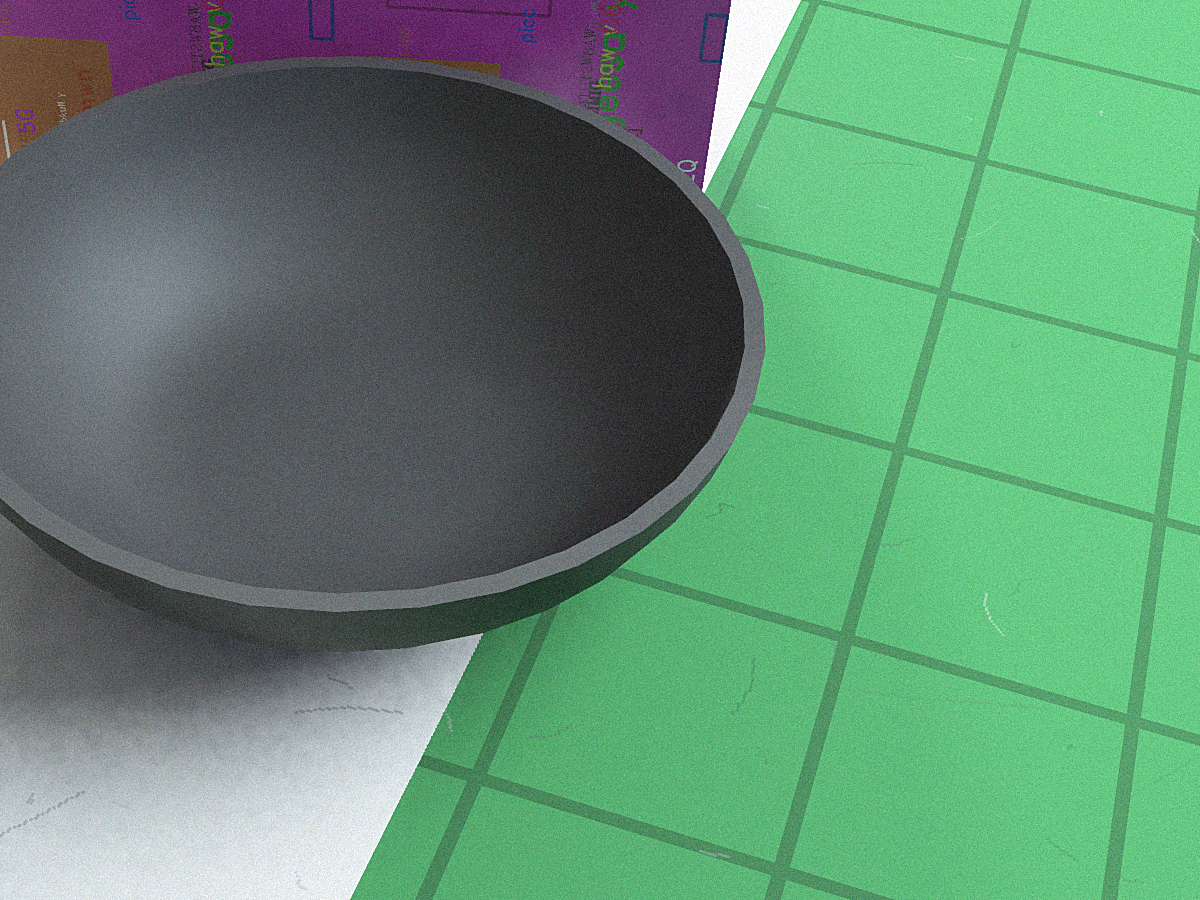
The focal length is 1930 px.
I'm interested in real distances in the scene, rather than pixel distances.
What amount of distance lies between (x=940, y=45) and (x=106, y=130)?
184mm

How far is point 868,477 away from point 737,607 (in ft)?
0.122

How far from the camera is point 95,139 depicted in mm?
306

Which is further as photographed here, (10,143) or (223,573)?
(10,143)

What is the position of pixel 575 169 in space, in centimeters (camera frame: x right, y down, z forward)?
(-0.4, -4.6, 32.0)

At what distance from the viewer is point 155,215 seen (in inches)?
12.42

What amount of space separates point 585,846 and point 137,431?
9.8 centimetres

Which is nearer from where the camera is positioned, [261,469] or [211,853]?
[211,853]

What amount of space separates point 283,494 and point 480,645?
39 millimetres

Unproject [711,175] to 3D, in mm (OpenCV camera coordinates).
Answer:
(21, -52, 368)

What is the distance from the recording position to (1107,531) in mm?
310

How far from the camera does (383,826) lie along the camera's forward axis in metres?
0.258

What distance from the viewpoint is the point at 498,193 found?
32.6 centimetres

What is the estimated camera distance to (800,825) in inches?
10.42

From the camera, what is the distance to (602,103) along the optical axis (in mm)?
338

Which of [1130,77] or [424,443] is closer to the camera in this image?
[424,443]

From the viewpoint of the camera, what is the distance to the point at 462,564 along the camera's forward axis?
28.7cm
